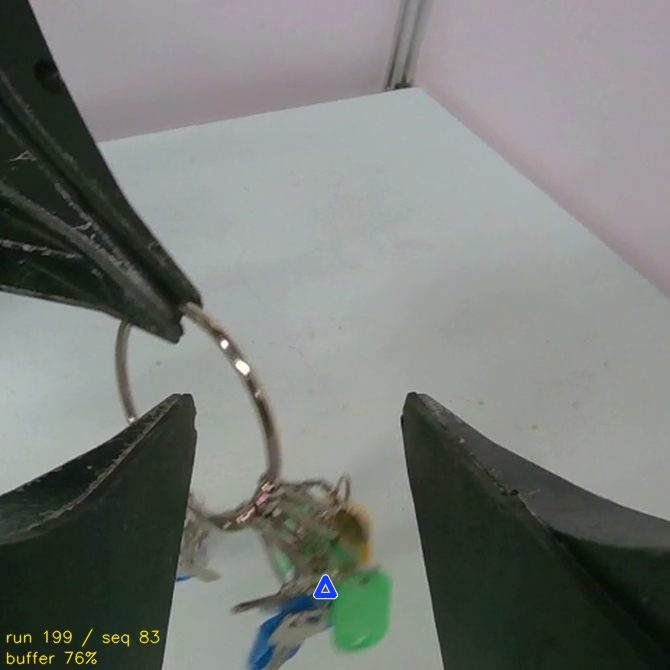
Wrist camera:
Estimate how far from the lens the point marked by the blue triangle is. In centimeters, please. about 20.5 cm
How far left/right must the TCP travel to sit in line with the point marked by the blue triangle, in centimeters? right 0.9 cm
